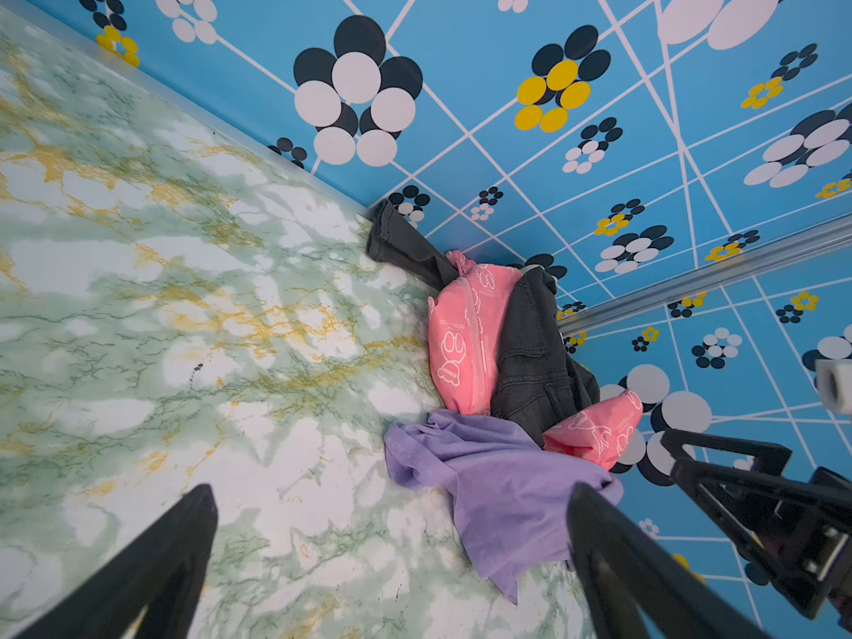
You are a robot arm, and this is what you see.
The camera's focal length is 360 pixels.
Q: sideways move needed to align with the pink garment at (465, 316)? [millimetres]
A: 115 mm right
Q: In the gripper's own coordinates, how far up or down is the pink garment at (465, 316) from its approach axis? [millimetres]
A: 167 mm down
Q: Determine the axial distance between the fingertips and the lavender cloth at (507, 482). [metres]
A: 0.22 m
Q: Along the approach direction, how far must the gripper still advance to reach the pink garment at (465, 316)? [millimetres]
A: 388 mm
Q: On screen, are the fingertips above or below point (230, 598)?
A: Above
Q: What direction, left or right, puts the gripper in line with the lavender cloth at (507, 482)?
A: Right
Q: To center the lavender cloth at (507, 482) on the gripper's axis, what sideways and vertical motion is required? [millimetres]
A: 145 mm right, 289 mm down
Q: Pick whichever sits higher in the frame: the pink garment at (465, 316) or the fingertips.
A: The pink garment at (465, 316)
